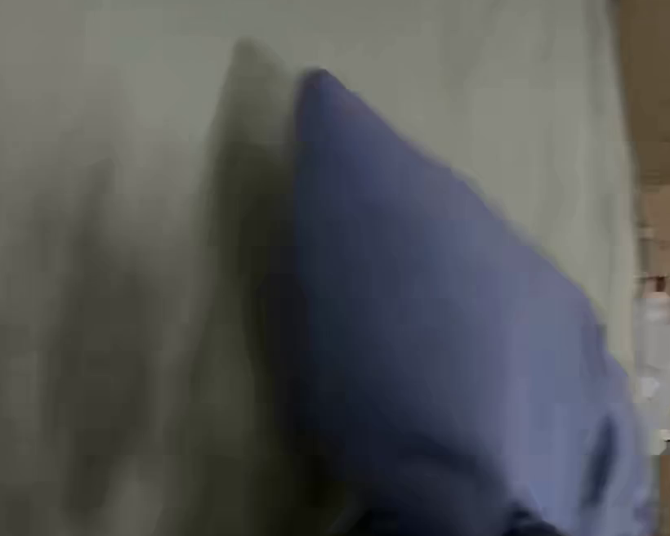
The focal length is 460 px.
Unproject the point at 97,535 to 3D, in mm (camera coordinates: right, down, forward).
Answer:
(-37, 37, 56)

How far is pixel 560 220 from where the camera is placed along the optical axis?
251mm

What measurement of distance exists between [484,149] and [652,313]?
673mm

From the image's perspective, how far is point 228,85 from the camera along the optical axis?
0.271 feet

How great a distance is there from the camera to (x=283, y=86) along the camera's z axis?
93 millimetres

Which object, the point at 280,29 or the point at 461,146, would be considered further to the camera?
the point at 461,146

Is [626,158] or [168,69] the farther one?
[626,158]

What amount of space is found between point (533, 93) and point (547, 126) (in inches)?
1.02

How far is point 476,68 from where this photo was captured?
16.9 centimetres

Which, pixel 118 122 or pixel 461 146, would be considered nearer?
pixel 118 122

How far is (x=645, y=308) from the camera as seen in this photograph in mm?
641

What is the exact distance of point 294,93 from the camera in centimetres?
9.6

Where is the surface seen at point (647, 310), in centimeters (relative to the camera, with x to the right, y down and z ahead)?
(50.9, 6.5, 64.1)

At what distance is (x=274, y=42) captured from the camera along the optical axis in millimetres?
91

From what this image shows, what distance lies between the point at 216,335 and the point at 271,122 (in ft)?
0.139

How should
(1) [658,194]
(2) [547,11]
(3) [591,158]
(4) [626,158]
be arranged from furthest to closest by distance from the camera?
(1) [658,194] → (4) [626,158] → (3) [591,158] → (2) [547,11]

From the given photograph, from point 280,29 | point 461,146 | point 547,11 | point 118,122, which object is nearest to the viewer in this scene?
point 118,122

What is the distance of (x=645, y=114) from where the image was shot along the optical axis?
0.763 meters

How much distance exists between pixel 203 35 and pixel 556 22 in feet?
1.048

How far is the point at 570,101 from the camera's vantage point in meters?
0.301

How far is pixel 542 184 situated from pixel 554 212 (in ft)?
0.073

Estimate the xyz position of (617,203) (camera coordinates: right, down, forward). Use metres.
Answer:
(0.318, -0.080, 0.460)

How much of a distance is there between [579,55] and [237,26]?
0.400 meters
